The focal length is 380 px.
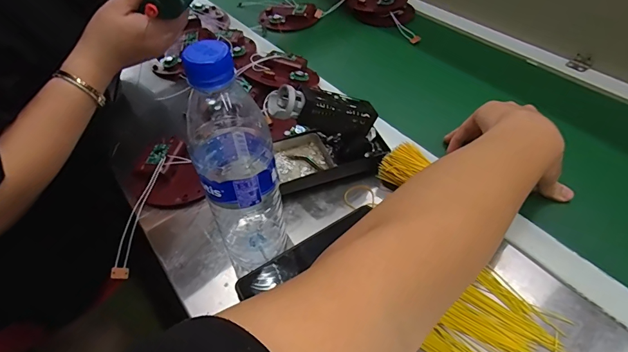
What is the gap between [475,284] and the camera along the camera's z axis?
0.362 metres

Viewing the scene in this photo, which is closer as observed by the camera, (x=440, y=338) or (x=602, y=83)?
(x=440, y=338)

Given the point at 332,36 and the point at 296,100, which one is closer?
the point at 296,100

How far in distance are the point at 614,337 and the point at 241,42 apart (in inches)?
26.22

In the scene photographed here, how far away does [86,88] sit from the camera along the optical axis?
0.415 metres

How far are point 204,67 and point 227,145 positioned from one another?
111mm

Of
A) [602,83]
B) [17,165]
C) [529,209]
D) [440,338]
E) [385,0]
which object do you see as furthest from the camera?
[385,0]

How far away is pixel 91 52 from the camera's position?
1.333 ft

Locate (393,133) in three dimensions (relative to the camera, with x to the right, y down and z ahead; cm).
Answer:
(10.9, -5.8, 52.2)

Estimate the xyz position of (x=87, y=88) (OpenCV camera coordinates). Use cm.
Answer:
(-24.8, -9.5, 41.6)

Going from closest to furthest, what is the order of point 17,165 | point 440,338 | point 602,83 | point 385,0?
point 440,338 → point 17,165 → point 602,83 → point 385,0

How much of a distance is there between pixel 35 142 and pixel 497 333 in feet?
1.544

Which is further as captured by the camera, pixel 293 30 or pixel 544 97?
pixel 293 30

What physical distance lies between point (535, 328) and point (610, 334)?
0.066m

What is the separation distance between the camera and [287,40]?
29.94 inches

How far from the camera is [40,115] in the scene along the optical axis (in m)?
0.389

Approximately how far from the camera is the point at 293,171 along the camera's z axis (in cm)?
46.4

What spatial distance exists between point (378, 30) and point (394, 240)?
25.45 inches

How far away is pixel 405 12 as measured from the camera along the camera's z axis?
0.769 metres

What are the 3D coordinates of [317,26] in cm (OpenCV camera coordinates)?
(0.7, -30.1, 76.8)

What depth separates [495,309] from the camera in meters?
0.343

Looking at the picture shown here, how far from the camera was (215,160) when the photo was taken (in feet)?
1.112

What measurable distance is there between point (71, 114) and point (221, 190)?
230 millimetres
